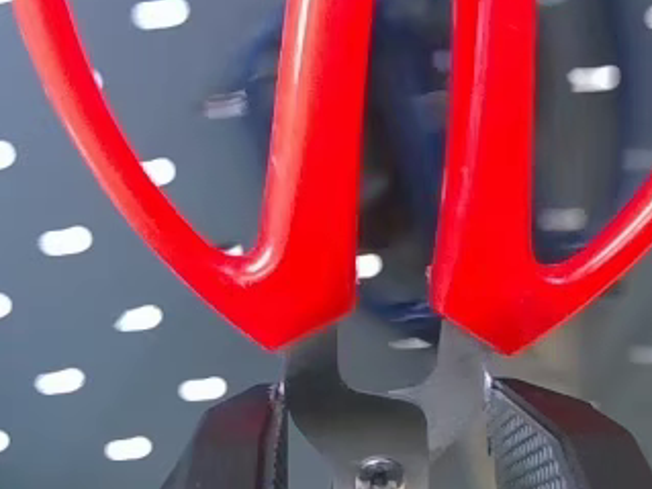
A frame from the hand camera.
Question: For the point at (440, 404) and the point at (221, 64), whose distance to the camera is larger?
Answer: point at (221, 64)

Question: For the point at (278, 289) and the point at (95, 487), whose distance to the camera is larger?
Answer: point at (95, 487)

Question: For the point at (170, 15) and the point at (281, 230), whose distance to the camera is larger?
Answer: point at (170, 15)

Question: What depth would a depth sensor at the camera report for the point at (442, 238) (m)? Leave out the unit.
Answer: 0.085

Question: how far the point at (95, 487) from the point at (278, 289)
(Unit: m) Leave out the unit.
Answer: 0.105

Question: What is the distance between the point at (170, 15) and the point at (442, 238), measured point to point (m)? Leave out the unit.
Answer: 0.086

